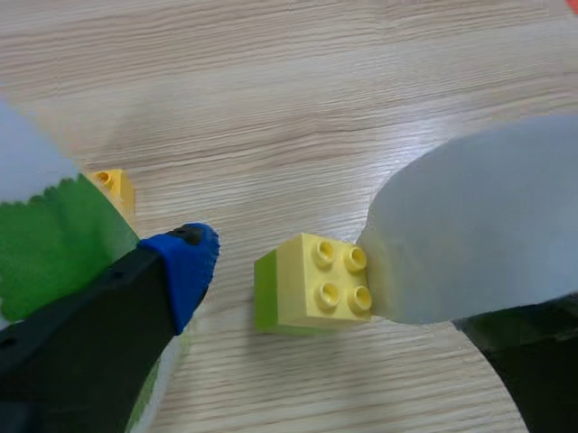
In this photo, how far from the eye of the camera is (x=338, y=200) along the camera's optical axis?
7.79 inches

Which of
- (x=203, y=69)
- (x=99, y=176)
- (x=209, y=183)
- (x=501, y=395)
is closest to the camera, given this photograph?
(x=501, y=395)

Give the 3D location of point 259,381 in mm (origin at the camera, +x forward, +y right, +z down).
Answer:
(161, -15, 72)

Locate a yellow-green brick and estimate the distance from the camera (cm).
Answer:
(311, 293), 12.4 cm

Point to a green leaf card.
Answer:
(51, 244)

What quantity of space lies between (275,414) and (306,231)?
0.089 m

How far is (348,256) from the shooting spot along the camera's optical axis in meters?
0.131

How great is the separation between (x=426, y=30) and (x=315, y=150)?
0.131m

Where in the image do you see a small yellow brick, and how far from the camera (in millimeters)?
(115,185), 181 millimeters

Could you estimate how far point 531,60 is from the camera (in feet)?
0.765

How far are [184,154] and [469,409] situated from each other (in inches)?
7.87

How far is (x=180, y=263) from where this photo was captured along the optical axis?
4.13 inches

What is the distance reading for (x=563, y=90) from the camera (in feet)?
0.725

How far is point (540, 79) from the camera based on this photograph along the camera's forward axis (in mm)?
226

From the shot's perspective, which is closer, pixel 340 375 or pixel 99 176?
pixel 340 375

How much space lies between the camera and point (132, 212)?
0.197 m

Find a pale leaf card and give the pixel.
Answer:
(479, 231)

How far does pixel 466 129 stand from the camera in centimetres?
21.3

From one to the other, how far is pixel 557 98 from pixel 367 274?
18.9 centimetres

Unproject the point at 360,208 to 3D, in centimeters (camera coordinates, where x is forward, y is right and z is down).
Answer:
(19.5, 3.8, -0.8)

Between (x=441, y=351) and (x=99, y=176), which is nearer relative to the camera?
(x=441, y=351)
